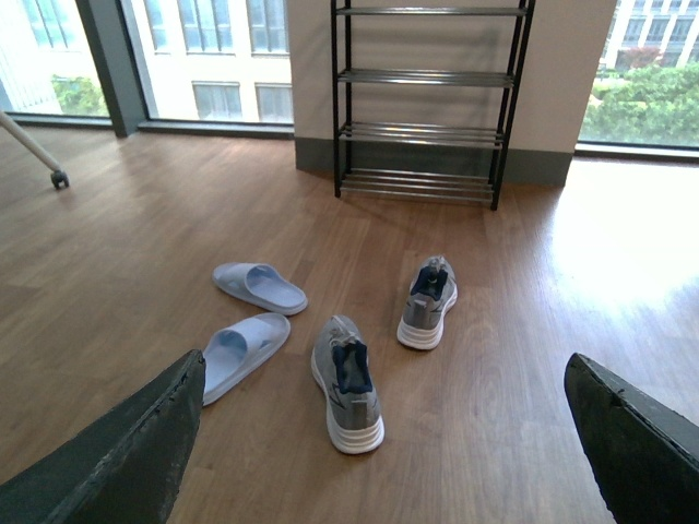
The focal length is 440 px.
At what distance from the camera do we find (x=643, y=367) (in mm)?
777

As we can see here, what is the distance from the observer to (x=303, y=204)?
1.343m

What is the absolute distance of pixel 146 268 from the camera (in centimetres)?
103.9

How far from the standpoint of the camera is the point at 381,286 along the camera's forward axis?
0.983 metres

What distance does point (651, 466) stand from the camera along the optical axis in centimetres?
7.4

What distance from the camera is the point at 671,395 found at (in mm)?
722

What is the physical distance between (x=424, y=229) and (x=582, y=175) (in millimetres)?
758

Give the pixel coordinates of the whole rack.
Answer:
(424, 105)

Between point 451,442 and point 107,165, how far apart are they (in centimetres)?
156.7

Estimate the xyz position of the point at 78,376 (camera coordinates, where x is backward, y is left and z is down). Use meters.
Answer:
(-0.757, 0.477, 0.192)

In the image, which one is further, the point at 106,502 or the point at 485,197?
the point at 485,197

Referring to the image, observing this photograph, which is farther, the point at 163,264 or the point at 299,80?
the point at 299,80

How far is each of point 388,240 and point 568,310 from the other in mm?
464

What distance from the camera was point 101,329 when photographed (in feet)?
2.811

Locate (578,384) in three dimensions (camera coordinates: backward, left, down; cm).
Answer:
(-9.4, -5.0, 2.6)

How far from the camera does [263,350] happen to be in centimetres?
78.3

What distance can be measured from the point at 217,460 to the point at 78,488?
64.3 centimetres
